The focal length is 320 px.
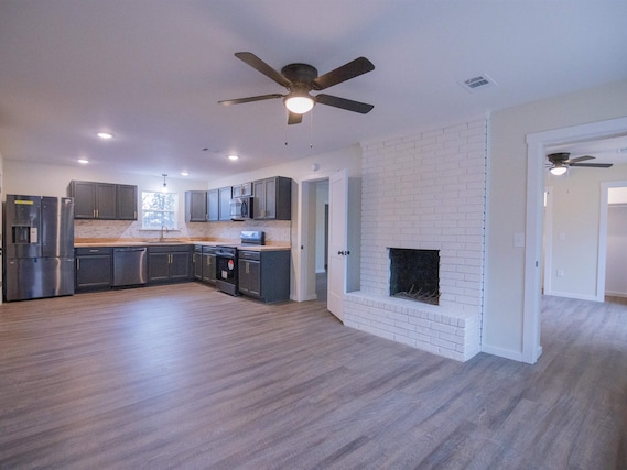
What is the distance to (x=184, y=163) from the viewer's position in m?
5.85

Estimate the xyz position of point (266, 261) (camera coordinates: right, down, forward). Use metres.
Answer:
(-0.77, 0.43, 5.25)

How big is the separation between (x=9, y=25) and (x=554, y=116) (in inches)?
162

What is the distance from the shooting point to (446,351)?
125 inches

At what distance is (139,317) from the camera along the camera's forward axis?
14.2 ft

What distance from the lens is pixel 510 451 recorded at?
1844mm

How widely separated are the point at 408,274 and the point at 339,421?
251 centimetres

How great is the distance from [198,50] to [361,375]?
9.03 feet

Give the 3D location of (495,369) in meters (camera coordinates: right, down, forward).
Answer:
(1.63, 1.21, 2.94)

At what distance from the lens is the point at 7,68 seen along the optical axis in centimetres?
243

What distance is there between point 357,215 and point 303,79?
8.12 ft

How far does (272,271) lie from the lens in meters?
5.32

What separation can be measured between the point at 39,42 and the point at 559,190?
7.50 meters

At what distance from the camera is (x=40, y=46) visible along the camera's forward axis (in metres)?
2.15

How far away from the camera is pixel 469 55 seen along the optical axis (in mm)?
2252

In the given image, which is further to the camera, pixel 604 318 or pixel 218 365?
pixel 604 318

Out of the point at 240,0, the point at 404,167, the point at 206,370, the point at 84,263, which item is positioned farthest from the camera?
the point at 84,263

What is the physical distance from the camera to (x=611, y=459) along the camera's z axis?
1796mm

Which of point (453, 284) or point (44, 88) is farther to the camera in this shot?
point (453, 284)

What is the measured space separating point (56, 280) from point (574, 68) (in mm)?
7289

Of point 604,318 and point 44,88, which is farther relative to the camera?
point 604,318

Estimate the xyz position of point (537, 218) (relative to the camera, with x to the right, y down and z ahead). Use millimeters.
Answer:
(2074, -153, 3043)

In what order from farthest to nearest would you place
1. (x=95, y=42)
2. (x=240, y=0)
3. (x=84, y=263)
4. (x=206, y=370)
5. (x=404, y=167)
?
(x=84, y=263), (x=404, y=167), (x=206, y=370), (x=95, y=42), (x=240, y=0)
